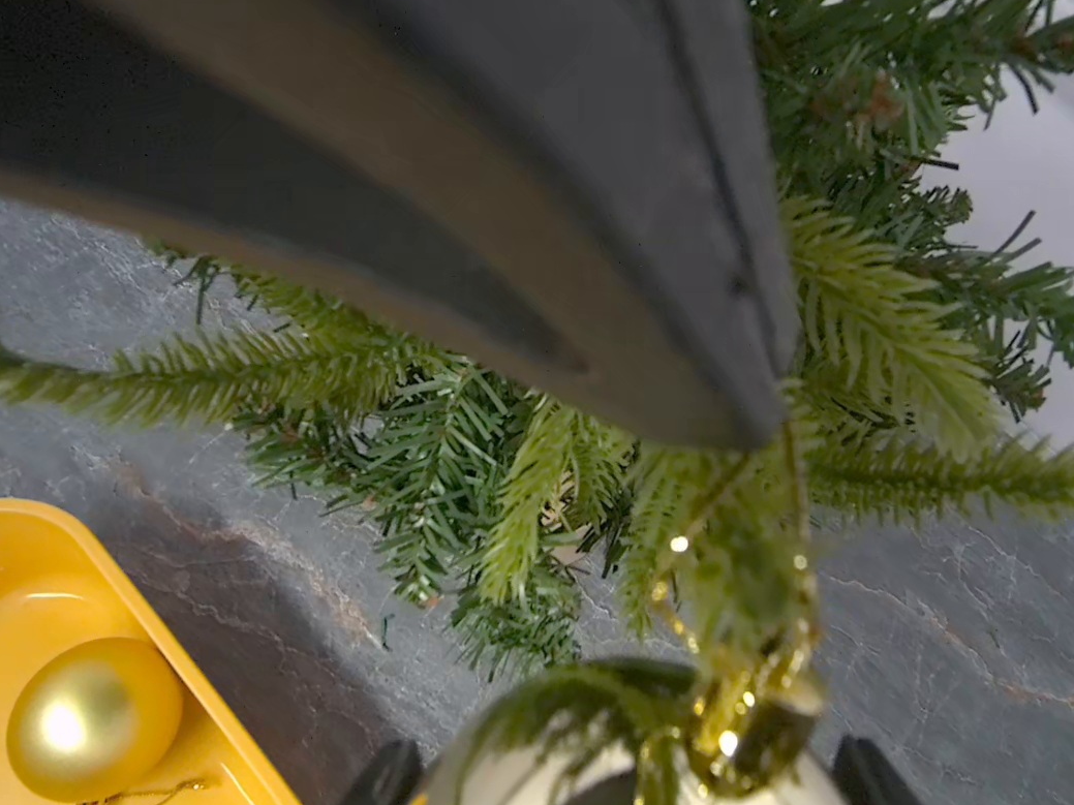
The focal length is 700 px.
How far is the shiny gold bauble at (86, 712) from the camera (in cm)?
26.7
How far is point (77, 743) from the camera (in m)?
0.27
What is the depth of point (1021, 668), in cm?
41.0
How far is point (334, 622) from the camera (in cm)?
35.1
